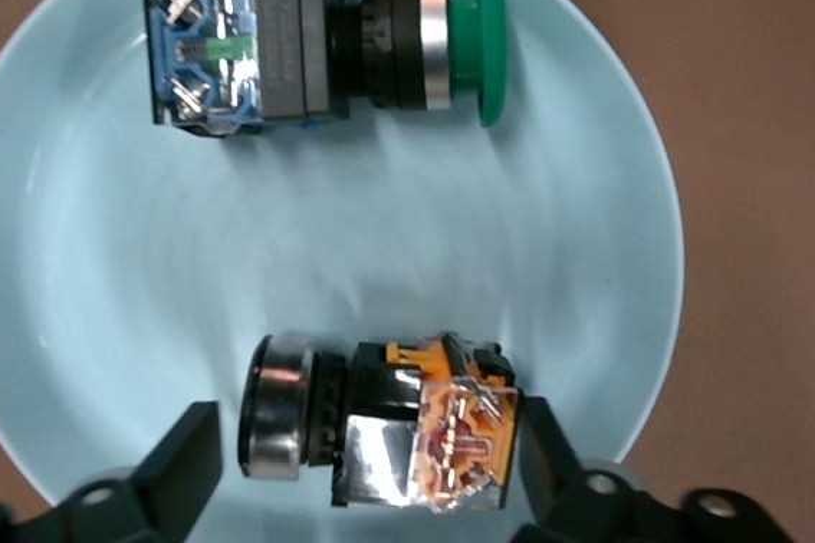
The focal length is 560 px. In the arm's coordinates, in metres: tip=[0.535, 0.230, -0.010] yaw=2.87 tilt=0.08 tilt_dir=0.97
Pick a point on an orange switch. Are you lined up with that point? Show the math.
Orange switch: at (381, 421)
Going straight down, the gripper lands at: (372, 415)
Offset right in the picture ≈ 0.005 m
Offset up in the picture ≈ 0.015 m
Picture right, in the arm's axes = (cos(yaw), sin(yaw)) = (cos(2.87), sin(2.87)) = (-0.963, 0.268)
Picture up, in the arm's axes = (-sin(yaw), cos(yaw)) = (-0.268, -0.963)
Move = offset right * picture right + offset up * picture up = 0.005 * (-0.963, 0.268) + 0.015 * (-0.268, -0.963) = (-0.009, -0.013) m
Target = tip + move = (0.535, 0.230) + (-0.009, -0.013) = (0.526, 0.217) m
Length of the move = sqrt((-0.009)^2 + (-0.013)^2) = 0.016 m
Lined up (within 0.02 m)? 0.016 < 0.02, so yes
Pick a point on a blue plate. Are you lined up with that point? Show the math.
Blue plate: at (28, 328)
Going straight down, the gripper lands at: (372, 415)
Offset right in the picture ≈ -0.095 m
Offset up in the picture ≈ 0.031 m
Picture right, in the arm's axes = (cos(yaw), sin(yaw)) = (cos(2.87), sin(2.87)) = (-0.963, 0.268)
Picture up, in the arm's axes = (-sin(yaw), cos(yaw)) = (-0.268, -0.963)
Move = offset right * picture right + offset up * picture up = -0.095 * (-0.963, 0.268) + 0.031 * (-0.268, -0.963) = (0.083, -0.055) m
Target = tip + move = (0.535, 0.230) + (0.083, -0.055) = (0.618, 0.175) m
Length of the move = sqrt(0.083^2 + (-0.055)^2) = 0.100 m
Lined up (within 0.02 m)? 0.100 >= 0.02, so no
